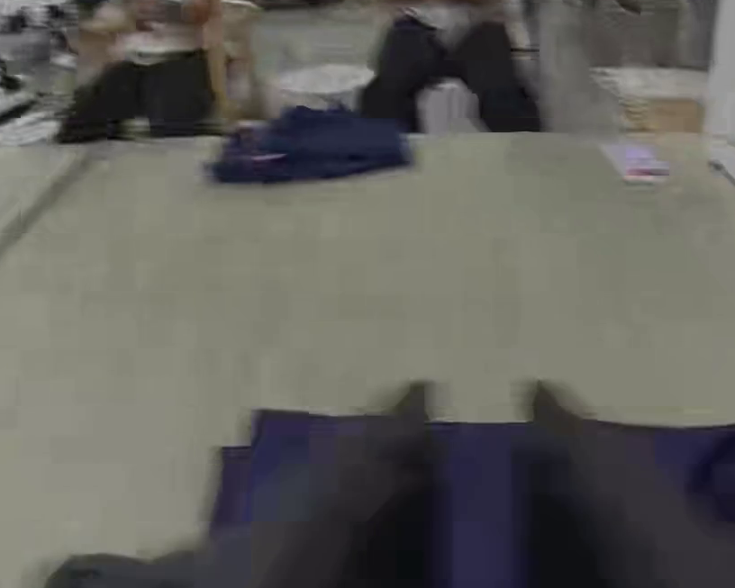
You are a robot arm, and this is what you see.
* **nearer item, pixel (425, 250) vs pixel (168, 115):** pixel (425, 250)
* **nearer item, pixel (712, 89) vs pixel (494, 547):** pixel (494, 547)
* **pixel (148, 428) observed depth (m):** 0.45
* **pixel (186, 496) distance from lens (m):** 0.40
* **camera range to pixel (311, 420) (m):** 0.43
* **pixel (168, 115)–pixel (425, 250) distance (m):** 0.85
